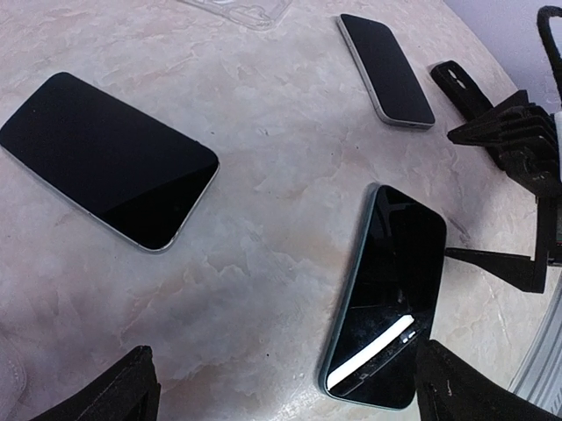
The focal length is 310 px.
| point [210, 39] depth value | 22.5 centimetres. |
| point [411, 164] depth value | 24.4 centimetres. |
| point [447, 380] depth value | 7.2 centimetres. |
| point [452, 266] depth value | 22.1 centimetres. |
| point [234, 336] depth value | 15.5 centimetres. |
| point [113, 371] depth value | 7.2 centimetres. |
